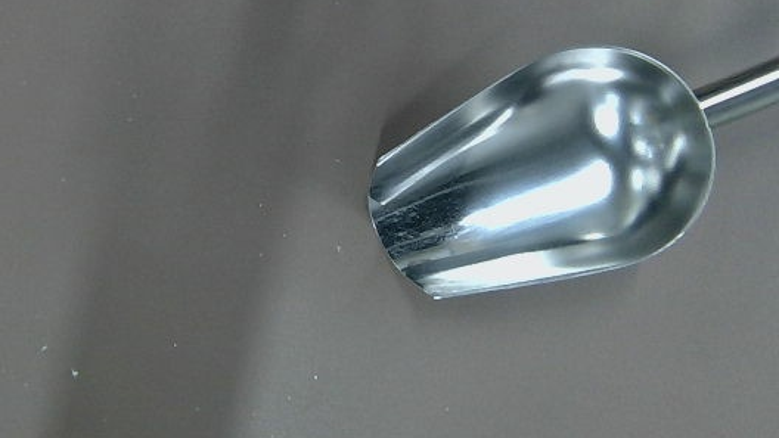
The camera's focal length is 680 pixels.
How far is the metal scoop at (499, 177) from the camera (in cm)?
29.4
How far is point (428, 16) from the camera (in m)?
0.338
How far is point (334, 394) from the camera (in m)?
0.335
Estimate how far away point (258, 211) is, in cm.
33.8
